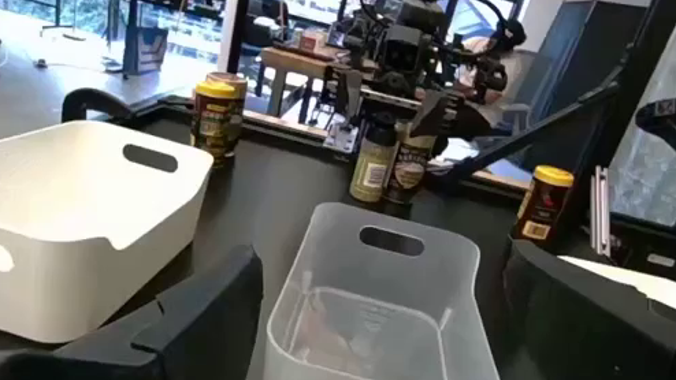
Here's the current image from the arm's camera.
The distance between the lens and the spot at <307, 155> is 660 mm.
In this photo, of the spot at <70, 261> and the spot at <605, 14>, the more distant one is the spot at <605, 14>.
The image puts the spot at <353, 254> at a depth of 395 mm.
